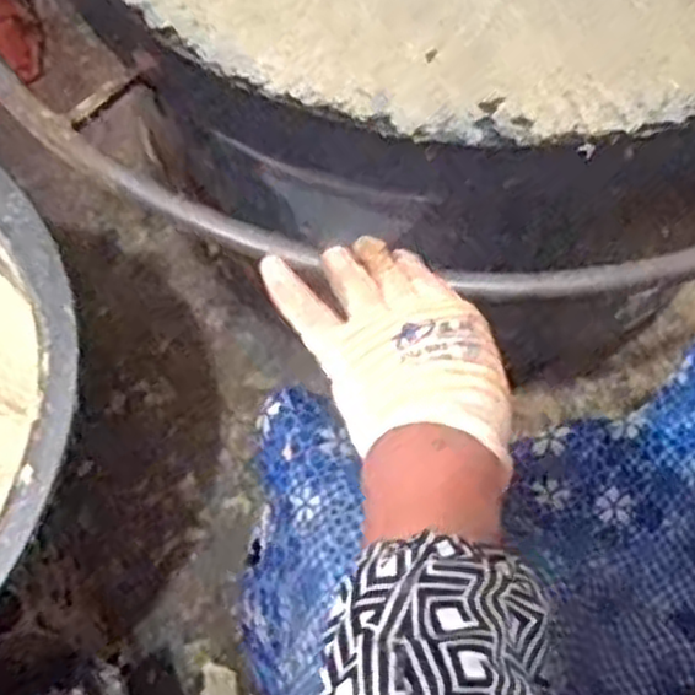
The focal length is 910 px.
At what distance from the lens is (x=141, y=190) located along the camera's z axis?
0.560m

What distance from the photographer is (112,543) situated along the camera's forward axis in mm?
979

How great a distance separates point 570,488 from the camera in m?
0.611

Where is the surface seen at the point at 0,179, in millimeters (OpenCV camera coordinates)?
(-254, -126, 724)

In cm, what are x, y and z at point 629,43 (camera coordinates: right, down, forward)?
(18.2, -19.6, 56.5)

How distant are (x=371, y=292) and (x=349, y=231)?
196 millimetres

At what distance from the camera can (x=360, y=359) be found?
1.463 feet

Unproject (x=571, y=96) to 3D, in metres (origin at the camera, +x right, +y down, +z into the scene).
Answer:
(0.140, -0.156, 0.549)

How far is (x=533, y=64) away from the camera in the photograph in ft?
1.837

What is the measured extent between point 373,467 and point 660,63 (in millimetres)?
339

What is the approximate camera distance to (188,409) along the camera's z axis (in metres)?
1.057

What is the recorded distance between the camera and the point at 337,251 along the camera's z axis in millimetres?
508

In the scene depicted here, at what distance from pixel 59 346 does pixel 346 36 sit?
0.935ft

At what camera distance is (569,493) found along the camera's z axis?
1.999 ft

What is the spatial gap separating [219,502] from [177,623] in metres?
0.128

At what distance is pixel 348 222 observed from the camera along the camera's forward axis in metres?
0.663
